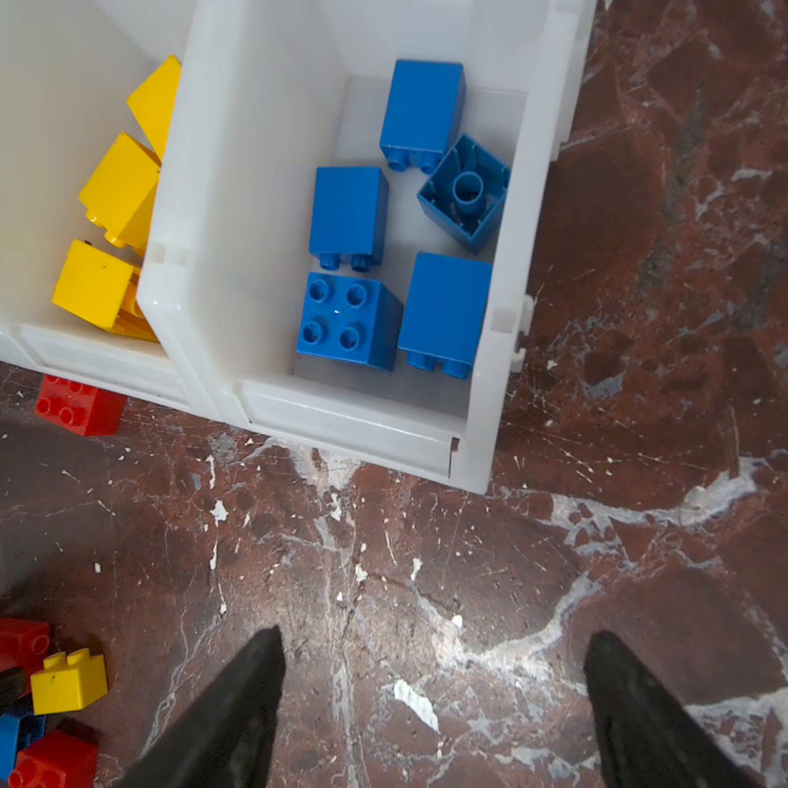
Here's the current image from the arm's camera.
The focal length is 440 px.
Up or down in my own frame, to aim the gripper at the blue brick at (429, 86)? In the tool frame, pointing straight at the blue brick at (429, 86) requires the gripper to move up.
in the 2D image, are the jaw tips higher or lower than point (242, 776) In the 2D image, the jaw tips appear higher than point (242, 776).
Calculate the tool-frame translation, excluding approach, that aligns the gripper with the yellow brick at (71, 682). Move the gripper 18.5 cm to the left and 14.1 cm down.
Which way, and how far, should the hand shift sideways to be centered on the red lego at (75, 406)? About 18.4 cm to the left, I think.
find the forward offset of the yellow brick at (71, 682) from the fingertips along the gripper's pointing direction About 8.4 cm, forward only.
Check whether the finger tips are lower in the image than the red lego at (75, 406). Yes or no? Yes.
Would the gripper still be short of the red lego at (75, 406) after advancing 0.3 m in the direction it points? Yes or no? no
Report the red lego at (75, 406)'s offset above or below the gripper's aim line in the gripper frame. In the gripper frame, the vertical correction needed to align with the red lego at (75, 406) is 2.2 cm down.
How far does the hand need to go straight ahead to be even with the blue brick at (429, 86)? 17.4 cm or so.
